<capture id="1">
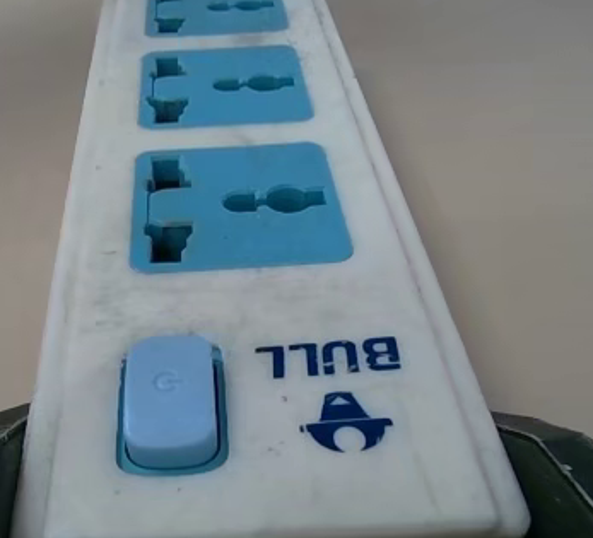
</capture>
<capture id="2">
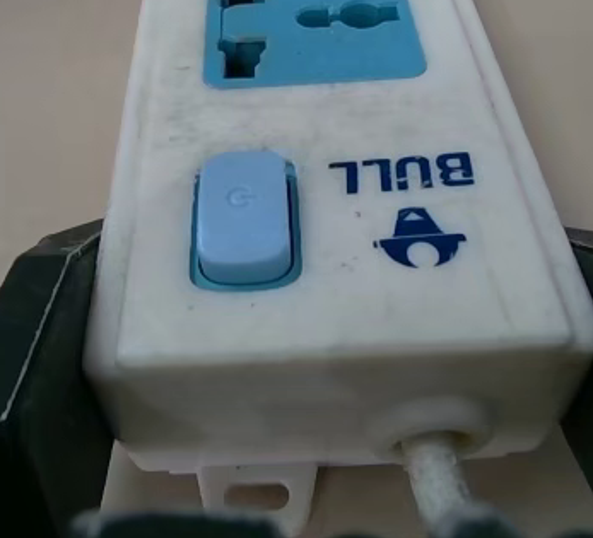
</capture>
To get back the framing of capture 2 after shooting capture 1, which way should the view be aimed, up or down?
down
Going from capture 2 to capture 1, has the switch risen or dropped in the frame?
dropped
